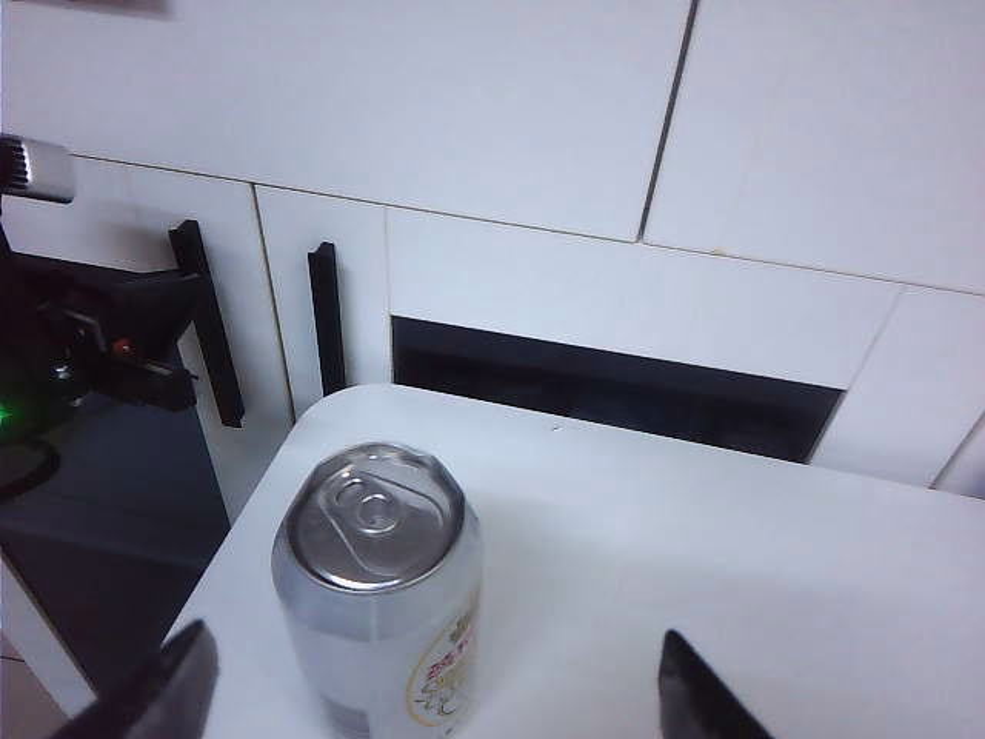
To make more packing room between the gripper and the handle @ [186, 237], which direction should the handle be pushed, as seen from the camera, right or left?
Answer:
left
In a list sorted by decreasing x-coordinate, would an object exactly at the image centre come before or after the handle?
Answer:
before
